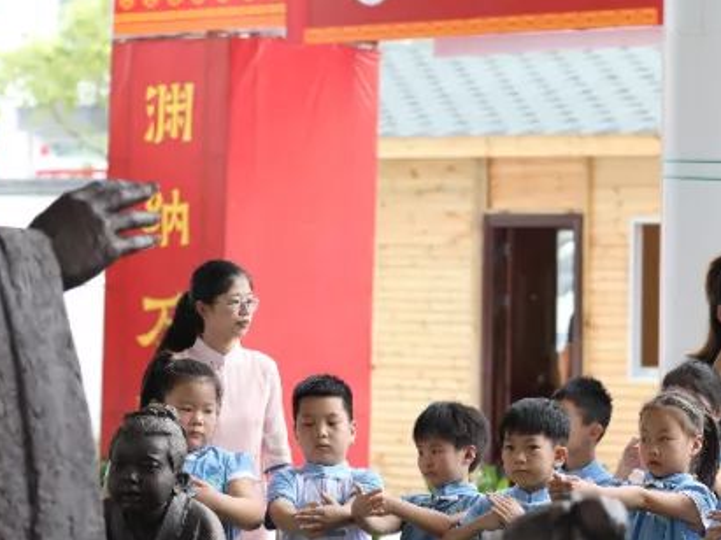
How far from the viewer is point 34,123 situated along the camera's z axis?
34137 mm

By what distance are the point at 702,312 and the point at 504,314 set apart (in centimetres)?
820

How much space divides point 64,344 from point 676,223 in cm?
510

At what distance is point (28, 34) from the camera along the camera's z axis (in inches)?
1265

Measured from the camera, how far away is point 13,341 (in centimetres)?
333

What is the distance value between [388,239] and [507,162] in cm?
100

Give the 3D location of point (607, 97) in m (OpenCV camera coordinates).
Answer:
(1.48, -1.03, 15.59)

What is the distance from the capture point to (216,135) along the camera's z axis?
530 inches

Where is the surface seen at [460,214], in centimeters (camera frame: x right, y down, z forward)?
(63, -35, 1640)

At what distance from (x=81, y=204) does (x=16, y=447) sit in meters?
0.38

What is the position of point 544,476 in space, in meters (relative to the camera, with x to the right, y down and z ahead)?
(0.45, 0.51, 6.43)

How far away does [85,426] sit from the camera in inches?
134

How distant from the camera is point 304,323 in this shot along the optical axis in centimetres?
1353

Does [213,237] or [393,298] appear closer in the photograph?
[213,237]

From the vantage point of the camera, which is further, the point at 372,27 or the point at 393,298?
the point at 393,298

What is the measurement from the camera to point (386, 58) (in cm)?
1697

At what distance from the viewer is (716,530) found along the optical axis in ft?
20.0

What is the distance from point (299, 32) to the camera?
13195mm

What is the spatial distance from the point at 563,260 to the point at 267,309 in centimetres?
366

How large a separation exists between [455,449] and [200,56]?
7.21 m
